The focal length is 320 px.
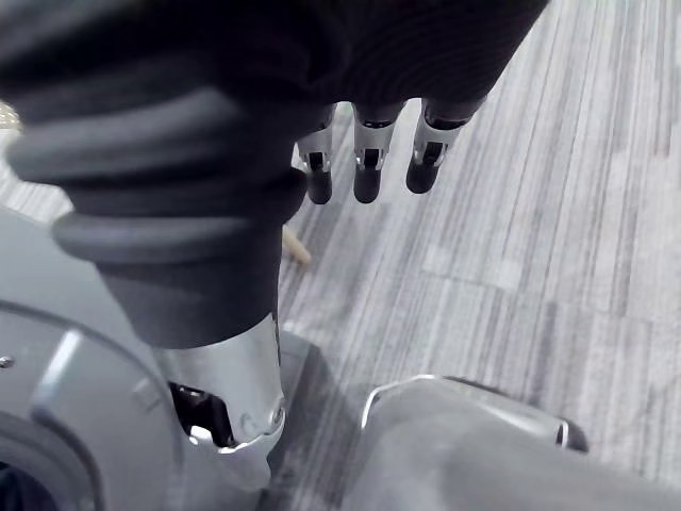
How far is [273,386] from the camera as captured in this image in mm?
69

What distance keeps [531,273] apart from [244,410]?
52.6 cm

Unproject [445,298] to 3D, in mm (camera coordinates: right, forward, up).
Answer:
(177, 508, -49)

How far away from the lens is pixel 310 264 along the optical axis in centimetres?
61.1

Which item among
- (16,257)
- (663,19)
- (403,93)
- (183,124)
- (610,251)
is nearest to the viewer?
(183,124)

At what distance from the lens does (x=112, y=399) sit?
23.4 cm

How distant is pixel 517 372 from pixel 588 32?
0.68 metres

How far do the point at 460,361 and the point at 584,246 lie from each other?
0.827ft

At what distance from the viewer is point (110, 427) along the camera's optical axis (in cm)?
23.7

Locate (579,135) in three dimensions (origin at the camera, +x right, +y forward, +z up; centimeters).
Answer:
(41.9, 54.7, 22.4)

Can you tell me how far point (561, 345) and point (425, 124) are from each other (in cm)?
45.3

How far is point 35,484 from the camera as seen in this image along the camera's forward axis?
0.20 m

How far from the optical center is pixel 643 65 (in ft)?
1.84

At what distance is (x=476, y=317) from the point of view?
484mm

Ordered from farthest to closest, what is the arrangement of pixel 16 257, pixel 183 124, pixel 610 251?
pixel 610 251 → pixel 16 257 → pixel 183 124

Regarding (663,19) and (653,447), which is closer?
(653,447)

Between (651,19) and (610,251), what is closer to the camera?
(610,251)

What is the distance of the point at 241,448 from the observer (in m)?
0.07

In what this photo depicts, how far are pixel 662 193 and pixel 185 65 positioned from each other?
0.67 m

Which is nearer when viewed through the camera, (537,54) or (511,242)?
(511,242)

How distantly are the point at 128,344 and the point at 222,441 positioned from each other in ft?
0.69

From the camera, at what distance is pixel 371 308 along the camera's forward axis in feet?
1.77

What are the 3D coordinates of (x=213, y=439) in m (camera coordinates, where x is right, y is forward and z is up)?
(-0.025, 0.068, -0.037)
